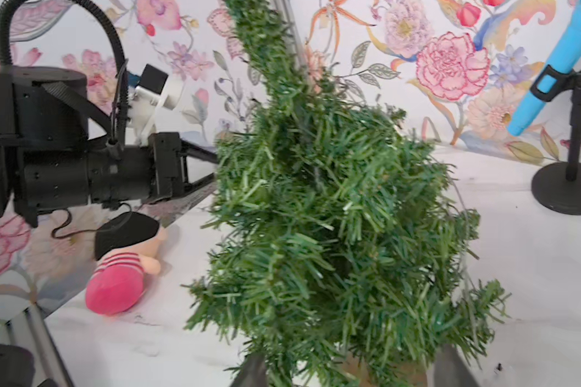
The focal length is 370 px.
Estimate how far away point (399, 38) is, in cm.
75.7
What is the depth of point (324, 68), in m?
0.963
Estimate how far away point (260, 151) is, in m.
0.222
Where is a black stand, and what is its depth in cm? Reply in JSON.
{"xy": [571, 188], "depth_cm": 57.3}
